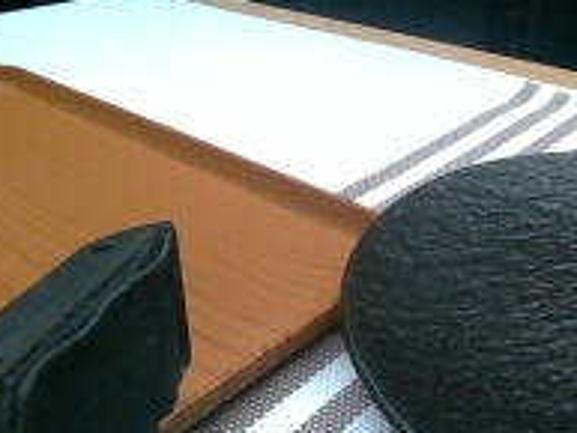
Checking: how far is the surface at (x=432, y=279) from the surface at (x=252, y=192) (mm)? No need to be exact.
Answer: 119 millimeters
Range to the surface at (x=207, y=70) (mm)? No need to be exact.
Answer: 504 millimeters
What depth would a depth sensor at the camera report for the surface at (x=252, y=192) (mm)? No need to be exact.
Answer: 318 millimeters
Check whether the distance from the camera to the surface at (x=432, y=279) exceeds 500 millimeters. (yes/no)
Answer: no
